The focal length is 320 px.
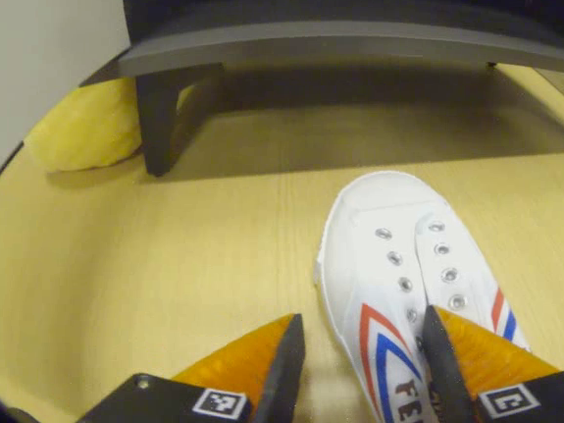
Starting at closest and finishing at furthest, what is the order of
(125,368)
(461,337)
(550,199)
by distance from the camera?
(461,337) → (125,368) → (550,199)

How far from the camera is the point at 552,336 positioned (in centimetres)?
12.8

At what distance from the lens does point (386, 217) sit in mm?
174

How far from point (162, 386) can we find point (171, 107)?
213mm

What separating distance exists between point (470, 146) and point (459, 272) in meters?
0.166

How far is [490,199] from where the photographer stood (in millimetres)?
206

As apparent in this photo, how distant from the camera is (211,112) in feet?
1.029

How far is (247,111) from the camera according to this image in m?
0.308

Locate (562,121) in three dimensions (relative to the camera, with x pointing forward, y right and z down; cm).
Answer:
(26.9, 35.9, -12.6)

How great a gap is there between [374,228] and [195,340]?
0.128m

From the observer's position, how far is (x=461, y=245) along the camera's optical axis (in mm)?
159

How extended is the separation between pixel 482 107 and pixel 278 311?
330 mm

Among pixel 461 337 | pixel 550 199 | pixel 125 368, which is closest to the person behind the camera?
pixel 461 337

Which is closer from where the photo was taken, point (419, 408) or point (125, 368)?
point (419, 408)

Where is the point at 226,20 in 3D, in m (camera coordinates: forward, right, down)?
(0.191, -0.051, -0.156)

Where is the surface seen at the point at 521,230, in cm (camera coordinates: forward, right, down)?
(18.4, 17.5, 2.2)

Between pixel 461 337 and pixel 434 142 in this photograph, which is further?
pixel 434 142

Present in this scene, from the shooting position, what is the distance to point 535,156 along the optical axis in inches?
9.15

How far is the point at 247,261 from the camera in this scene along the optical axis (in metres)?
0.197

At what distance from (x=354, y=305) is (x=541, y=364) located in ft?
0.310

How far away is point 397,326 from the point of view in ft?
0.451

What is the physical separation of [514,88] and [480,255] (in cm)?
35.5

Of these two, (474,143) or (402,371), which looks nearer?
(402,371)
